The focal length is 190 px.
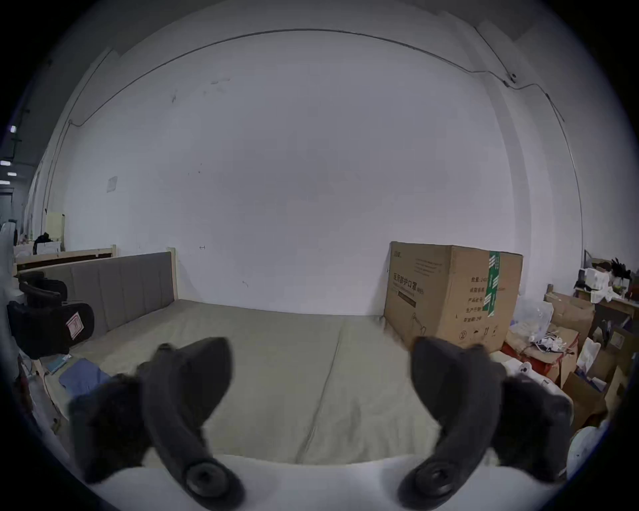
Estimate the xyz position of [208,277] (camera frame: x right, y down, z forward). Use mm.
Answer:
(-759, 146, 1151)

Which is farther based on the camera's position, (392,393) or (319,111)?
(319,111)

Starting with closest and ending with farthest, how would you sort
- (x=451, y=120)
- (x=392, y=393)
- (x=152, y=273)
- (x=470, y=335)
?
(x=392, y=393), (x=470, y=335), (x=152, y=273), (x=451, y=120)

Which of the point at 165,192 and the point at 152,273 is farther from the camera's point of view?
the point at 165,192

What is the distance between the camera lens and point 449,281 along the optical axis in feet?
1.870

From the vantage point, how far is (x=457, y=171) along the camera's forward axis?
110.8cm

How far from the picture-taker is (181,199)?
1097 millimetres

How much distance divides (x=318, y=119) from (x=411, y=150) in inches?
26.81

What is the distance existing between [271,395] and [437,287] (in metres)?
0.694

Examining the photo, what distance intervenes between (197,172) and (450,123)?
2.026 m

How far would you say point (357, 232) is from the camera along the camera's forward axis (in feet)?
3.780

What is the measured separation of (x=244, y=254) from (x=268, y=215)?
289 millimetres

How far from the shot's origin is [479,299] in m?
0.570

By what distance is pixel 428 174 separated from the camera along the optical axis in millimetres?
1111

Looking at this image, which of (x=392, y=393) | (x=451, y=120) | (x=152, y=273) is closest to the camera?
(x=392, y=393)

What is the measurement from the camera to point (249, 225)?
113.0cm

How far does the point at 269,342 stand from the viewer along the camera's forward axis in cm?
77.9

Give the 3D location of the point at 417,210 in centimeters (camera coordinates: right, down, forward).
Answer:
(65.8, -30.4, 113.8)

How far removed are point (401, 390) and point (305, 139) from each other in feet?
4.569

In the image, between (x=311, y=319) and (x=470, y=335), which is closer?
(x=470, y=335)

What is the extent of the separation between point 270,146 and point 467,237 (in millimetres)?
1571

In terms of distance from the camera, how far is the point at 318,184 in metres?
1.117

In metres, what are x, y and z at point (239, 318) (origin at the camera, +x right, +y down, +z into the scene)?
(-0.463, 0.361, 0.999)
